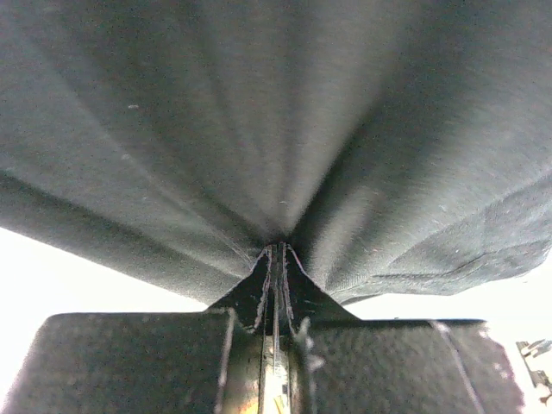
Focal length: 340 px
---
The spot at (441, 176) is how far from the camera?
0.109 meters.
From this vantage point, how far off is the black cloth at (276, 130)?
0.093 meters.
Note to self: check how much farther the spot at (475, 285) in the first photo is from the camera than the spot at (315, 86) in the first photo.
0.134 meters.
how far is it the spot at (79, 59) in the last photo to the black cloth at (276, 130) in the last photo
0.048 meters.
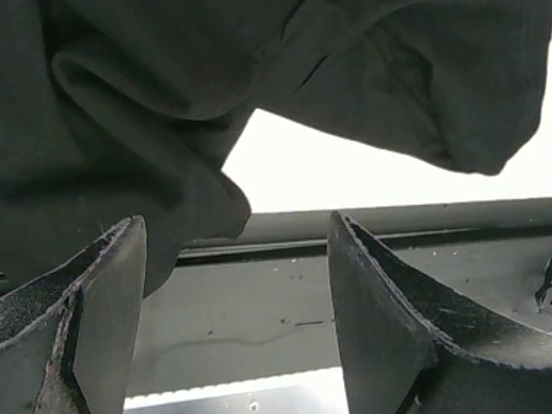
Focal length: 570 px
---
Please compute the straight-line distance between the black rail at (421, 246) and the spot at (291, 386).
0.161 meters.
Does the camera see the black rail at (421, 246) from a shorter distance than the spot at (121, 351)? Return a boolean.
False
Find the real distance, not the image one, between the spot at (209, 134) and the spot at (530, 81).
0.231 meters.
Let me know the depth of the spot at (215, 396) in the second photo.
0.468 meters.
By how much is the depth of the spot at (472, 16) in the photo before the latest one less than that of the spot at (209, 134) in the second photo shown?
0.260 meters.
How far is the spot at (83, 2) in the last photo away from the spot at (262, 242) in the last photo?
0.220 meters.
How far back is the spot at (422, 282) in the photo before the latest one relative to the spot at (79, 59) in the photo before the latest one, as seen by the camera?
0.134 meters.
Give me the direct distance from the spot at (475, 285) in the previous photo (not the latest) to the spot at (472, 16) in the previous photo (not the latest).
0.192 meters.
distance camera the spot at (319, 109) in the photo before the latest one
0.087 meters.
